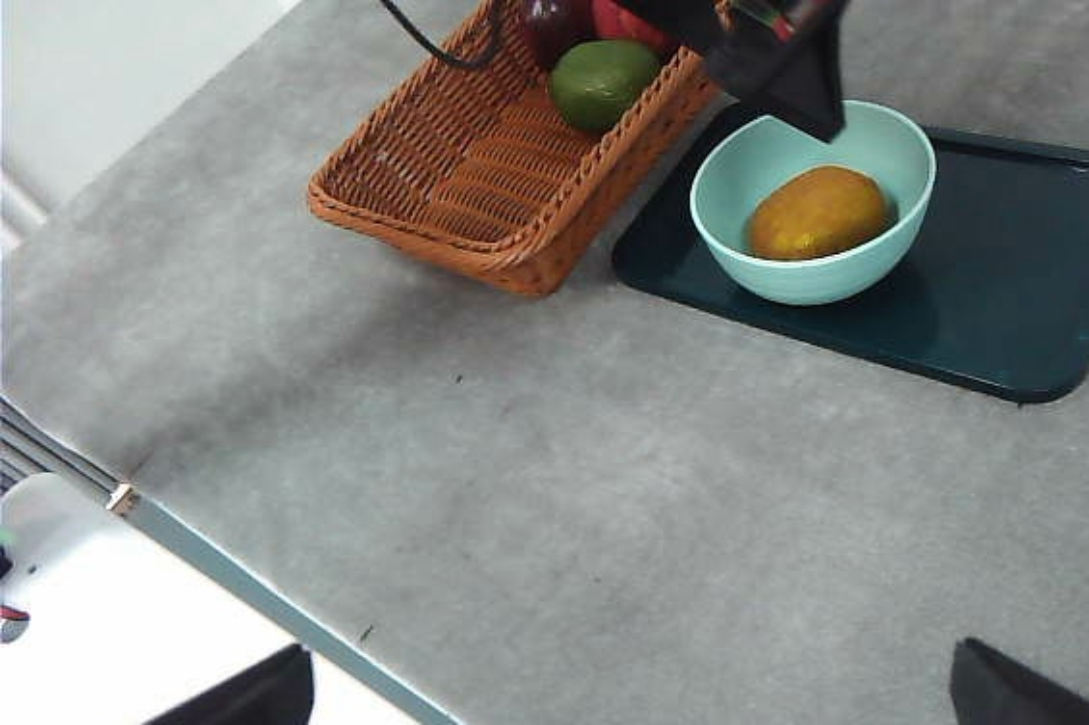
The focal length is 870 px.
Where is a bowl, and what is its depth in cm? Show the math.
Pixel: (879, 143)
Edge pixels: (697, 227), (932, 184)
Apparent size = sqrt((932 - 697)^2 + (227 - 184)^2) = 239 px
Actual size ≈ 11.4 cm
Depth = focal length * actual size / apparent size = 870 * 11.4 / 239 = 41.5 cm
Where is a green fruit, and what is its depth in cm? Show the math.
Pixel: (598, 81)
Edge pixels: (563, 115), (637, 42)
Apparent size = sqrt((637 - 563)^2 + (115 - 42)^2) = 104 px
Actual size ≈ 6.3 cm
Depth = focal length * actual size / apparent size = 870 * 6.3 / 104 = 52.7 cm
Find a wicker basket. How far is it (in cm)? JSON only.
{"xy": [465, 172], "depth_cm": 60.4}
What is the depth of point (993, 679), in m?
0.109
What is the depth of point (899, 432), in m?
0.411
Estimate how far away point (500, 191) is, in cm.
58.2
